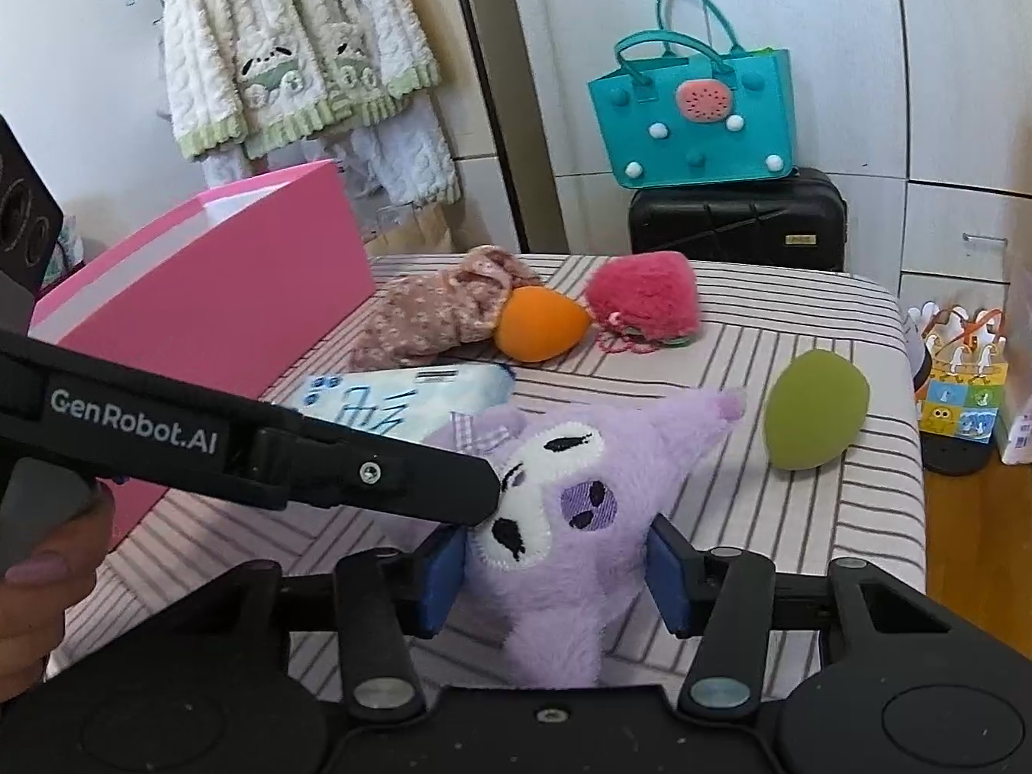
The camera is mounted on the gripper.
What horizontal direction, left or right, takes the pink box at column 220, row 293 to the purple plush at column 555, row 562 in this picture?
Right.
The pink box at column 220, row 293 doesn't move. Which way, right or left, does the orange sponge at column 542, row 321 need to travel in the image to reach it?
Left.
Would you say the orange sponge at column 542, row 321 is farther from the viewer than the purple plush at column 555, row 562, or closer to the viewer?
Farther.
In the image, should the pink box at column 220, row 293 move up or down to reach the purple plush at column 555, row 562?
Down.
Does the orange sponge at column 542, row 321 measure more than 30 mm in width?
Yep.
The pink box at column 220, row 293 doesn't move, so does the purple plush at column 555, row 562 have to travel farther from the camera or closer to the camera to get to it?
Farther.
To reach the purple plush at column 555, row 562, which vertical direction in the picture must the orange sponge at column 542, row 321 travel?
Down.
